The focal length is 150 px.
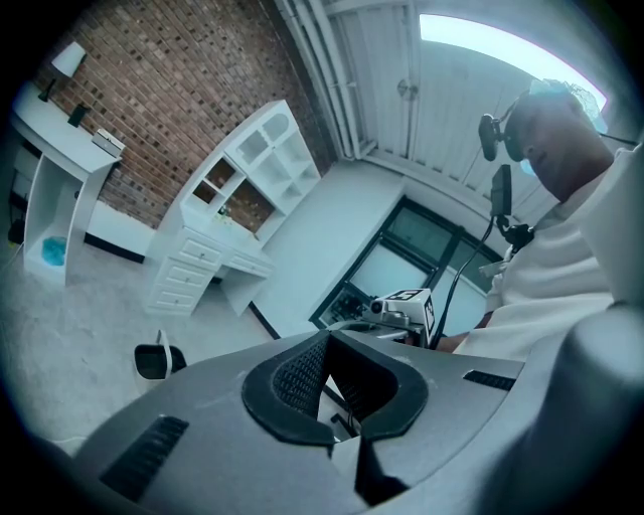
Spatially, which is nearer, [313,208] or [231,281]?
[231,281]

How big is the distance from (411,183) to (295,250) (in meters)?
1.83

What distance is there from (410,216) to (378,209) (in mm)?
693

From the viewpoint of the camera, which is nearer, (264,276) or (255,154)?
(255,154)

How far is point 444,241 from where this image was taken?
5.988 ft

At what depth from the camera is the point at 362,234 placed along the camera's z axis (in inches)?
67.93

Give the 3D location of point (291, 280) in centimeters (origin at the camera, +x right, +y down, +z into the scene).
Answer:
(-38.6, 27.5, 179.3)

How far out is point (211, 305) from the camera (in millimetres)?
1337

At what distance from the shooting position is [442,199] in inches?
66.03

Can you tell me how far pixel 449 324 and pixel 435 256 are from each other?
912 mm

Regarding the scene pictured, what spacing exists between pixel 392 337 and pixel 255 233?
75.77 inches

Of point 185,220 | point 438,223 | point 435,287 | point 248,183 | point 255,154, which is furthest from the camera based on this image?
point 438,223

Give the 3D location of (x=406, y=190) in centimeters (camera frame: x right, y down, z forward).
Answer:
(122.5, -99.3, 198.5)

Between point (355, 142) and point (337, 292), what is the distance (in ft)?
6.52

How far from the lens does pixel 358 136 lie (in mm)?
1844

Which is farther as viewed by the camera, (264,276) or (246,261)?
(264,276)

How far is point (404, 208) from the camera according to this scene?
6.994ft

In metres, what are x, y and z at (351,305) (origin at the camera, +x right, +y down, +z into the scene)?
(0.364, 0.617, 1.881)

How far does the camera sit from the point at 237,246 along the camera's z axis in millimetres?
1161

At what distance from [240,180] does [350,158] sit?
162.7 centimetres

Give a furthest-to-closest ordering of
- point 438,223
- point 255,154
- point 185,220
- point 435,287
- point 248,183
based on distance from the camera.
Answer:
point 438,223
point 435,287
point 248,183
point 255,154
point 185,220

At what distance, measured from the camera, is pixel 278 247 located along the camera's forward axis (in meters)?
1.99

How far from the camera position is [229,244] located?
1056mm
